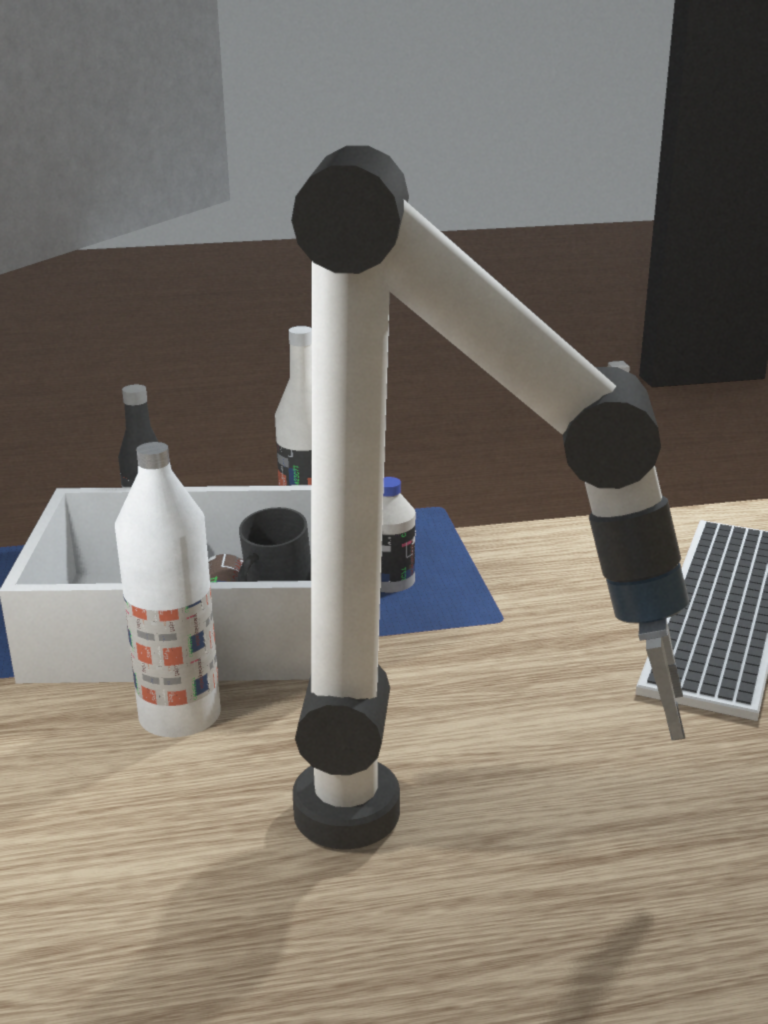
Estimate how far from the lens the surface at [202, 113] is.
A. 9.68 m
B. 6.25 m
Answer: B
Estimate how far from the lens the bottle at [397, 539] is.
A. 2.36 m
B. 1.46 m
Answer: B
Estimate how far from the lens the keyboard at [721, 623] is.
A. 4.78 m
B. 2.58 m
C. 1.39 m
Answer: C
Estimate how far from the lens the mug at [279, 556] is.
A. 1.34 m
B. 0.95 m
C. 1.90 m
D. 2.70 m
Answer: A
Estimate how far from the lens the surface at [689, 572] is.
A. 0.42 m
B. 0.79 m
C. 1.50 m
Answer: C
Estimate how far from the lens the surface at [478, 680] is.
A. 2.62 m
B. 1.32 m
Answer: B
Looking at this photo, what's the depth of the surface at [721, 592]?
A. 0.14 m
B. 0.31 m
C. 1.45 m
D. 0.67 m
Answer: C
Tell which is farther away: the surface at [250, 707] or the surface at [292, 791].
A. the surface at [292, 791]
B. the surface at [250, 707]
Answer: B
